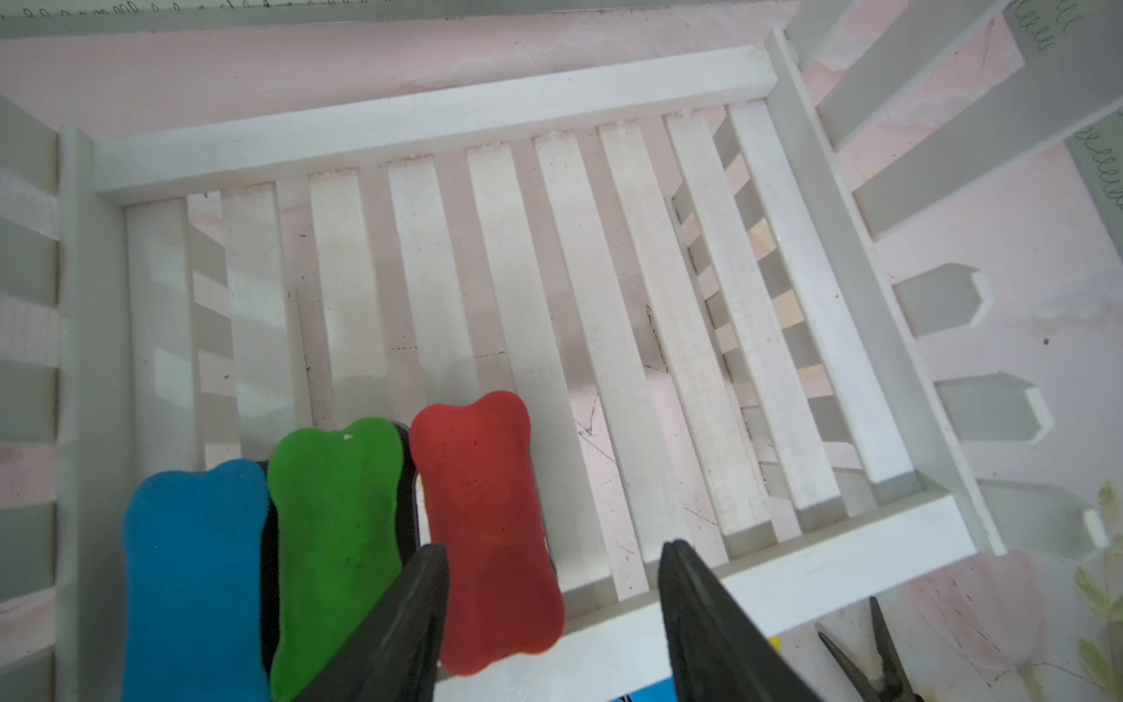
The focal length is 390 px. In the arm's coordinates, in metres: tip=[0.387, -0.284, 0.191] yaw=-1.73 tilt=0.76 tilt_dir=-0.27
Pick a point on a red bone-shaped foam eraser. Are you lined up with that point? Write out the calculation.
Red bone-shaped foam eraser: at (485, 527)
Spot straight below the gripper: (547, 547)
Error right in the picture ≈ -0.018 m
Error up in the picture ≈ 0.005 m
Picture right, in the arm's axes = (cos(yaw), sin(yaw)) = (cos(-1.73), sin(-1.73)) = (-0.159, -0.987)
Picture up, in the arm's axes = (-sin(yaw), cos(yaw)) = (0.987, -0.159)
Move = error right × picture right + error up × picture up = -0.018 × (-0.159, -0.987) + 0.005 × (0.987, -0.159) = (0.008, 0.017) m
Goal = tip + move = (0.387, -0.284) + (0.008, 0.017) = (0.395, -0.267) m
Length of the move = √(0.008² + 0.017²) = 0.019 m
Lined up (within 0.02 m)? 0.019 < 0.02, so yes
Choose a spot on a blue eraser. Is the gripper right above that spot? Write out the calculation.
Blue eraser: at (195, 577)
Spot straight below the gripper: (547, 547)
Error right in the picture ≈ -0.095 m
Error up in the picture ≈ -0.005 m
Picture right, in the arm's axes = (cos(yaw), sin(yaw)) = (cos(-1.73), sin(-1.73)) = (-0.159, -0.987)
Picture up, in the arm's axes = (-sin(yaw), cos(yaw)) = (0.987, -0.159)
Move = error right × picture right + error up × picture up = -0.095 × (-0.159, -0.987) + (-0.005) × (0.987, -0.159) = (0.010, 0.095) m
Goal = tip + move = (0.387, -0.284) + (0.010, 0.095) = (0.397, -0.189) m
Length of the move = √(0.010² + 0.095²) = 0.096 m
Lined up (within 0.02 m)? 0.096 ≥ 0.02, so no
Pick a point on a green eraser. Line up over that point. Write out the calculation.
Green eraser: at (334, 547)
Spot straight below the gripper: (547, 547)
Error right in the picture ≈ -0.060 m
Error up in the picture ≈ 0.002 m
Picture right, in the arm's axes = (cos(yaw), sin(yaw)) = (cos(-1.73), sin(-1.73)) = (-0.159, -0.987)
Picture up, in the arm's axes = (-sin(yaw), cos(yaw)) = (0.987, -0.159)
Move = error right × picture right + error up × picture up = -0.060 × (-0.159, -0.987) + 0.002 × (0.987, -0.159) = (0.012, 0.059) m
Goal = tip + move = (0.387, -0.284) + (0.012, 0.059) = (0.399, -0.225) m
Length of the move = √(0.012² + 0.059²) = 0.060 m
Already lined up (within 0.02 m)? 0.060 ≥ 0.02, so no
